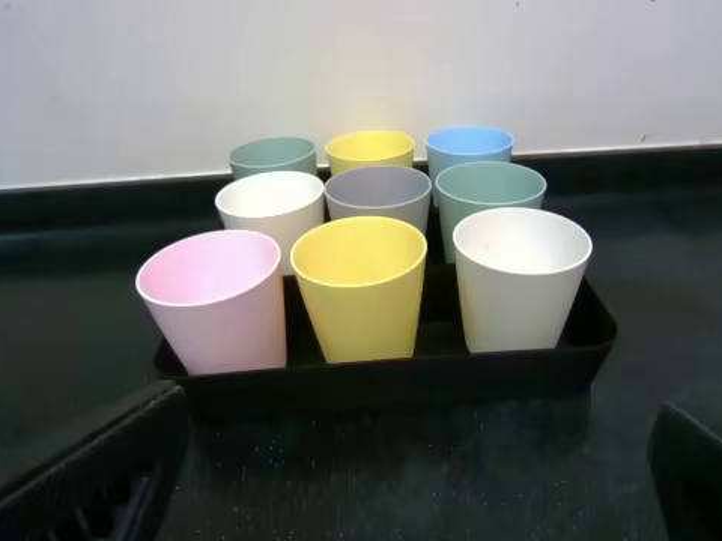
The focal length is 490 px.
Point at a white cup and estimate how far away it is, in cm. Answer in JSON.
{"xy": [521, 277], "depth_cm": 24.1}
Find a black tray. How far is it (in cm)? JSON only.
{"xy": [594, 349], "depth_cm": 25.6}
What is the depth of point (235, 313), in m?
0.241
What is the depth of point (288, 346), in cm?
32.2
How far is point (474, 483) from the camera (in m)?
0.241
